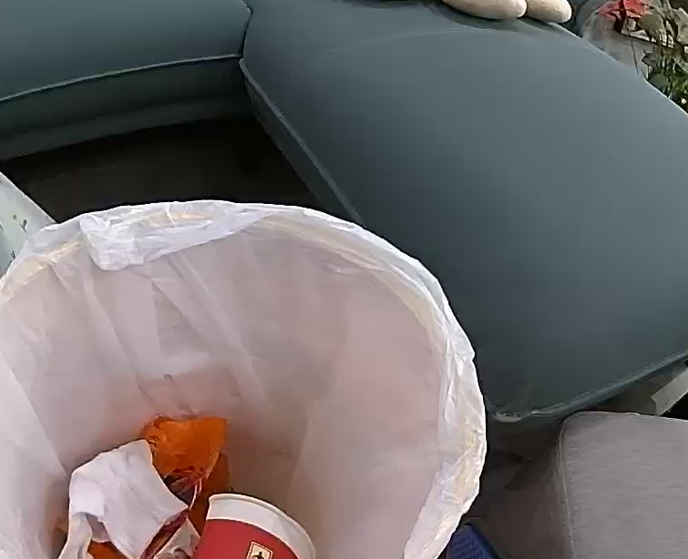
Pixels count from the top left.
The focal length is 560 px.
Q1. Please tell me the depth of the spot at (43, 78) as seen from the camera.
(1) 0.38 m (2) 3.01 m (3) 1.51 m (4) 0.76 m
A1. 4

Q2. Give an estimate of the distance between the spot at (13, 505) and the spot at (495, 308).
(1) 0.40 m (2) 0.84 m (3) 1.76 m
A2. 1

Q3. Nearer to camera: the spot at (75, 390), or the spot at (122, 433)?
(1) the spot at (75, 390) (2) the spot at (122, 433)
A3. 1

Q4. What's the distance from my viewpoint to the spot at (488, 360)?
(1) 0.22 m (2) 0.47 m
A4. 2

